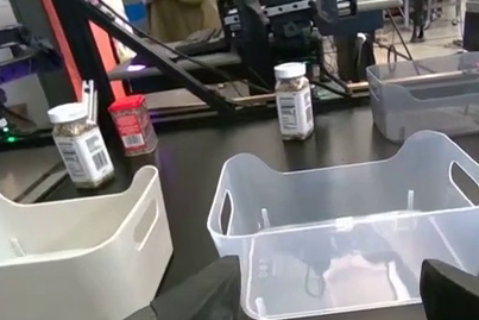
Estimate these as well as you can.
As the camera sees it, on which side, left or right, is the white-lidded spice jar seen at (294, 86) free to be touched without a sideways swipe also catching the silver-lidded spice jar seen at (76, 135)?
right

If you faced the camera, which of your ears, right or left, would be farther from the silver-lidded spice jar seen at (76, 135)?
left

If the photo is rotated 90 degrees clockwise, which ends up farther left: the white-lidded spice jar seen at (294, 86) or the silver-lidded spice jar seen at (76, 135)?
the silver-lidded spice jar

